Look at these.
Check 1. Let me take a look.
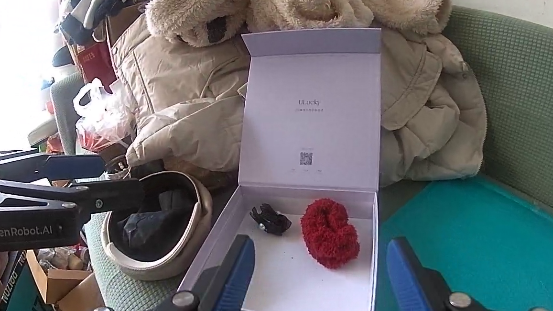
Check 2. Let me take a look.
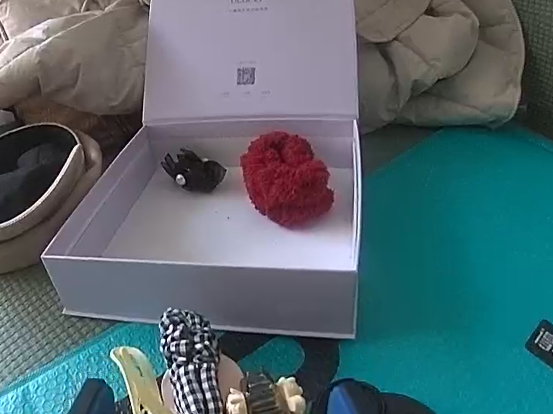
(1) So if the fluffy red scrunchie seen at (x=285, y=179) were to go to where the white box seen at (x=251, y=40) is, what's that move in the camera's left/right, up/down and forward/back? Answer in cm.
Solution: 2.1 centimetres to the left / 16.2 centimetres up / 6.6 centimetres forward
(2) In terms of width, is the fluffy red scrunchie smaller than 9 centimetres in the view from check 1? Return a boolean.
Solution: true
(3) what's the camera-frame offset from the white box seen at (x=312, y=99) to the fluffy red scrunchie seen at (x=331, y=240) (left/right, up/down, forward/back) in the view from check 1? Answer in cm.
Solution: 2.6 centimetres to the right / 20.2 centimetres down / 9.1 centimetres back
